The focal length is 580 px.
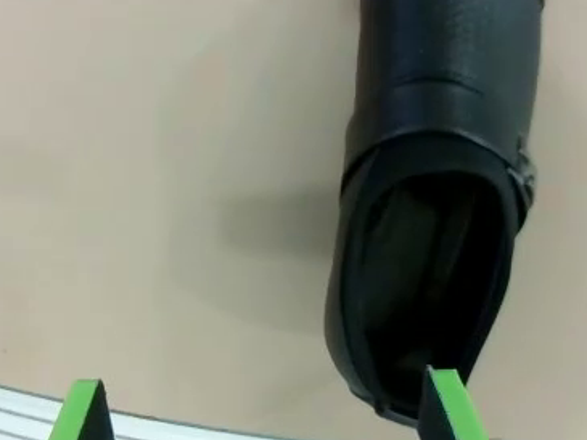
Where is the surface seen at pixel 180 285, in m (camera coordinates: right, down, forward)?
(-0.061, 0.036, 0.314)

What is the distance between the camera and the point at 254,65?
0.277 m

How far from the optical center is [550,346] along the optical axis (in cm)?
31.8

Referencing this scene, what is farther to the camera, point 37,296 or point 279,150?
point 37,296

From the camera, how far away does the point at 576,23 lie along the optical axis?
0.263m

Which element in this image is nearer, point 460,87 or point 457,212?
point 460,87

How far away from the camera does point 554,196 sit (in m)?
0.291

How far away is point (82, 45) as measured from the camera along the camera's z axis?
0.906 ft

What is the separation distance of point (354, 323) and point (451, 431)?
11.1 cm

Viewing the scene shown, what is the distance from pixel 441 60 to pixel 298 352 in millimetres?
185

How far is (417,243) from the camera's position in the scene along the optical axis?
26.1cm

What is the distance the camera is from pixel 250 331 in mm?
321

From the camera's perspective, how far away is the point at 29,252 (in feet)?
1.022

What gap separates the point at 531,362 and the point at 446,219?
13.3 cm

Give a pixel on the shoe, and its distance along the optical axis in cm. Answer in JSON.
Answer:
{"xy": [438, 114], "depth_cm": 19.4}

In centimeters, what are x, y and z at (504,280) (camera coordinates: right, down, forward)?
(8.6, 2.4, 22.6)

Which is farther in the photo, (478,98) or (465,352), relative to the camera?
(465,352)

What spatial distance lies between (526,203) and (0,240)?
0.912 feet
